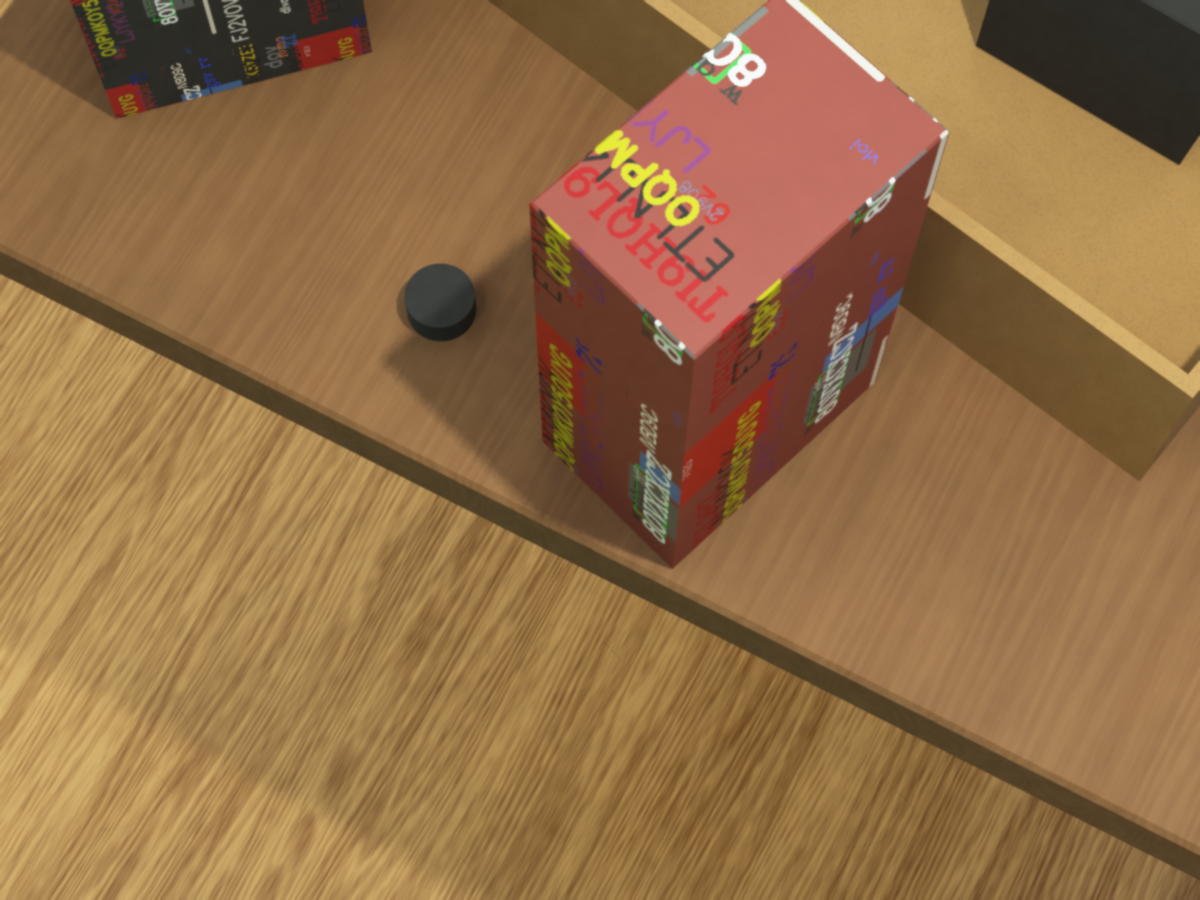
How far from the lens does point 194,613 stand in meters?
1.562

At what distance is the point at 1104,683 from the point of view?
2.492 feet

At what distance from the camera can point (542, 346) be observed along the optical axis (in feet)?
2.323

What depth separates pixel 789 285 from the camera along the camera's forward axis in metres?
0.623

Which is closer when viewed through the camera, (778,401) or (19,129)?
(778,401)

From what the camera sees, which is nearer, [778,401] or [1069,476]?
[778,401]

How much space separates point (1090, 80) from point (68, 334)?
3.237 ft

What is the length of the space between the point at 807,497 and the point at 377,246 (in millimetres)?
175

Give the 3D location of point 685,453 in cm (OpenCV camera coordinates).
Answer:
(2.5, 0.1, 67.2)

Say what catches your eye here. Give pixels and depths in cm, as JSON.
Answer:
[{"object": "cap", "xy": [440, 302], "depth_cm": 79.4}]

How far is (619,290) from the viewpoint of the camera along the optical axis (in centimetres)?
61.5

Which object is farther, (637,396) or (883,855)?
(883,855)

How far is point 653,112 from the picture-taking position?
0.632 metres

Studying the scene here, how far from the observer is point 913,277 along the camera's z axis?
2.573 ft

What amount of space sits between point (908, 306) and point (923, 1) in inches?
4.83

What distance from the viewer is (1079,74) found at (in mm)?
815

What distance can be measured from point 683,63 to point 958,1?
128 mm

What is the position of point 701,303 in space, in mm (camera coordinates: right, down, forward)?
(27, -39, 612)
